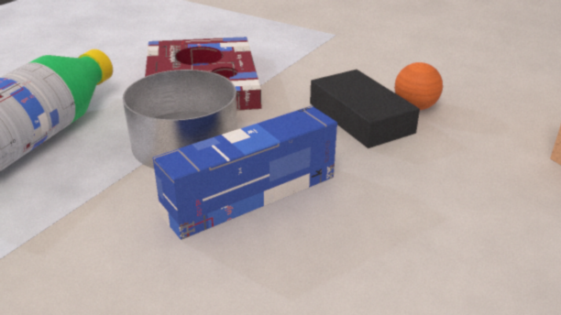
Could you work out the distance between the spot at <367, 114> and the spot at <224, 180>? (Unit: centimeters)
15.2
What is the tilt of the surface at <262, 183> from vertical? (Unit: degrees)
0
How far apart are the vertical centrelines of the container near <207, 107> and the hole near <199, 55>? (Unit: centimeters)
13.2
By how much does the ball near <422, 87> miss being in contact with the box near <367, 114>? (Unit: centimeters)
1.0
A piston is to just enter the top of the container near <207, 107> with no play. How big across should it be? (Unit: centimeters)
8.4
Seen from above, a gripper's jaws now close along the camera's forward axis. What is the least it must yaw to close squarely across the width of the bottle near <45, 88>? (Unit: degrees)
67
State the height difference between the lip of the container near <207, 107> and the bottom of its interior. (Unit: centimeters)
3.8
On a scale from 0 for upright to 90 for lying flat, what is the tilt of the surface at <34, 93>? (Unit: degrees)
44
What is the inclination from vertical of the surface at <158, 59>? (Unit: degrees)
90
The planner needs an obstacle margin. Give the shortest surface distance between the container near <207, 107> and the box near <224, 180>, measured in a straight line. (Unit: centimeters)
3.3
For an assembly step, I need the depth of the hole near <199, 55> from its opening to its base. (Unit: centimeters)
1.9
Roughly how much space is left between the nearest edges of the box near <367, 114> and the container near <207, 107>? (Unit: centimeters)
8.3
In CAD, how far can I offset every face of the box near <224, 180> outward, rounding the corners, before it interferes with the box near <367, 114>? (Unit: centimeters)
4.9
